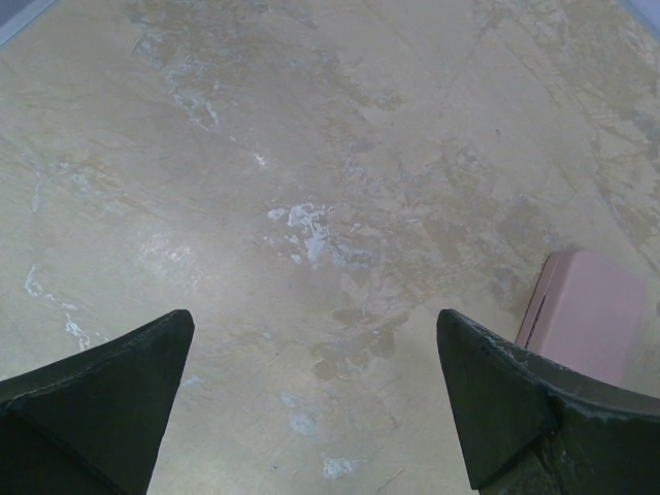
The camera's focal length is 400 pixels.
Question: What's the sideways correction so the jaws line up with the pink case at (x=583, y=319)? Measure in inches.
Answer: Right: 7.1 inches.

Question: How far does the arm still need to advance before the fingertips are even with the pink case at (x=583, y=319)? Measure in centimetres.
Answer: 6.9 centimetres.

